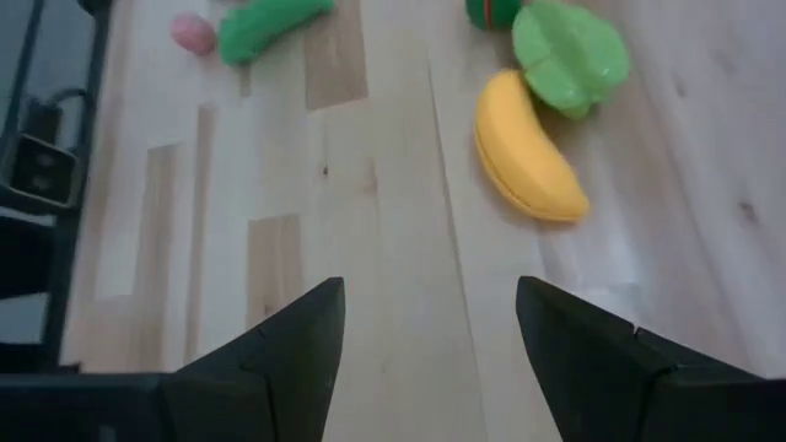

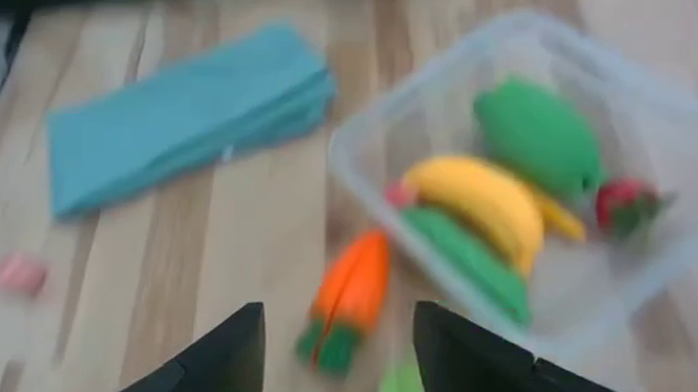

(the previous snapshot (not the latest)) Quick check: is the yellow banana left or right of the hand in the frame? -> right
